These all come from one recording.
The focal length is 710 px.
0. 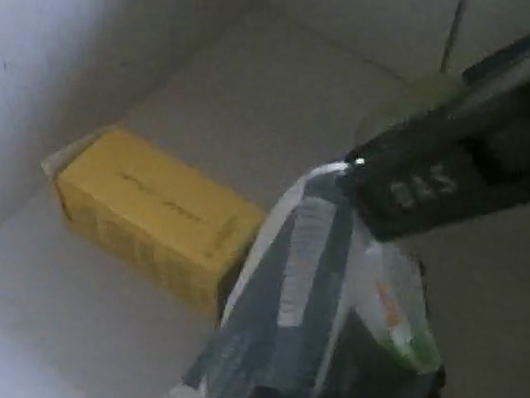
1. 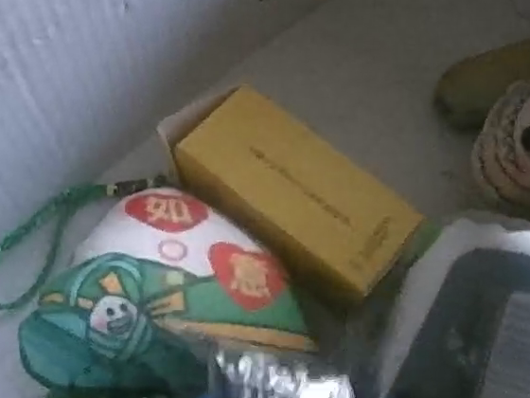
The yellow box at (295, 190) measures 34 millimetres across.
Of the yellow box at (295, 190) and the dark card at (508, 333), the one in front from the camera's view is the dark card.
